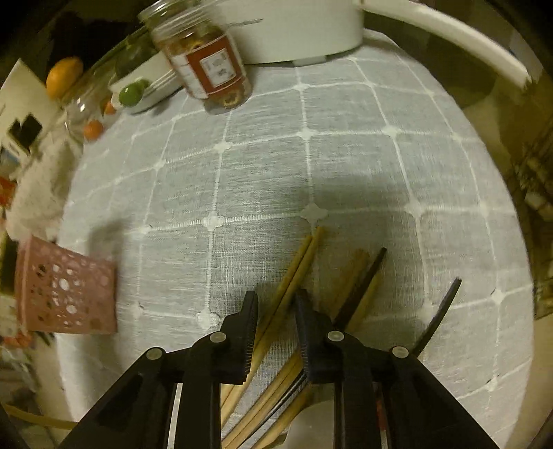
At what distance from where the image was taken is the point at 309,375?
6.6cm

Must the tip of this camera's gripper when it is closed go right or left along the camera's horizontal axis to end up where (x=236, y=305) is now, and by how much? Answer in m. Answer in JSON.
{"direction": "left", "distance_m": 0.028}

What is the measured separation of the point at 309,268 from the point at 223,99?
176 millimetres

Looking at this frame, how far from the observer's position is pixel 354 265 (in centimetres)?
12.3

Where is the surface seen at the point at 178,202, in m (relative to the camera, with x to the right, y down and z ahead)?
(-0.083, -0.034, 0.162)

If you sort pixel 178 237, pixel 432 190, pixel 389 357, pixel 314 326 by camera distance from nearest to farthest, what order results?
pixel 389 357 < pixel 314 326 < pixel 432 190 < pixel 178 237

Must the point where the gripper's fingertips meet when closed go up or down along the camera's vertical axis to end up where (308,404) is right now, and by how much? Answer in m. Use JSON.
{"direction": "down", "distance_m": 0.063}

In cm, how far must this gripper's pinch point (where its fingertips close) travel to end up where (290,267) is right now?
2.3

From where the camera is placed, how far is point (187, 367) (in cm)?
6.1

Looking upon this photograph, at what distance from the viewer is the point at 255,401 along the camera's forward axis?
0.362ft

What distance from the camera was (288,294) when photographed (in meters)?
0.12

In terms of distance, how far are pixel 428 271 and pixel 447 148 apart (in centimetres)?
11.2

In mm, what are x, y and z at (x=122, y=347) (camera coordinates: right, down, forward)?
(-142, 95, 138)

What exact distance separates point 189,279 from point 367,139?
172mm

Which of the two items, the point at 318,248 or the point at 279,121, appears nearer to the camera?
the point at 318,248

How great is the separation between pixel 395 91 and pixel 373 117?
0.191ft

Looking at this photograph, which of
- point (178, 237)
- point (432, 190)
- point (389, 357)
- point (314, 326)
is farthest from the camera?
point (178, 237)

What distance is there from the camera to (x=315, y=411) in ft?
0.32

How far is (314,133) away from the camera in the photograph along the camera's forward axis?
0.15 metres

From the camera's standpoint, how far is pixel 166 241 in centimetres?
15.5

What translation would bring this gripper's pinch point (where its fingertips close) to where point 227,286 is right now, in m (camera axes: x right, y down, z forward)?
(-0.034, -0.008, 0.006)

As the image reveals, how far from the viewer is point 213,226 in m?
0.15

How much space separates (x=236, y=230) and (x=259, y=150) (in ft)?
0.23

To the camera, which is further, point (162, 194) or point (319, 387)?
point (162, 194)

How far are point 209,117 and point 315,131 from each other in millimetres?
113

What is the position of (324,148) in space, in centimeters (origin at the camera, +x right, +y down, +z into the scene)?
(3.5, -7.2, 14.8)

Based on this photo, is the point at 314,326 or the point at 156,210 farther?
the point at 156,210
